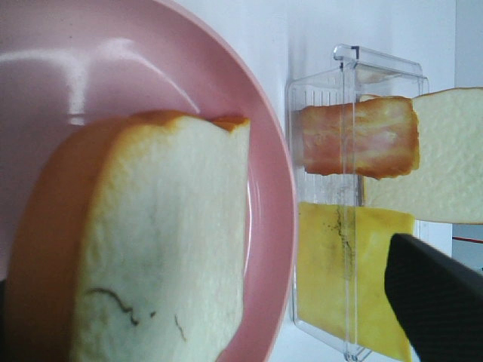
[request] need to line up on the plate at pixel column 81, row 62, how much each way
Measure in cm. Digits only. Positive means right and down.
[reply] [-6.0, -5.8]
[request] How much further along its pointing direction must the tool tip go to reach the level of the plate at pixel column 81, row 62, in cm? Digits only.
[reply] 4.7
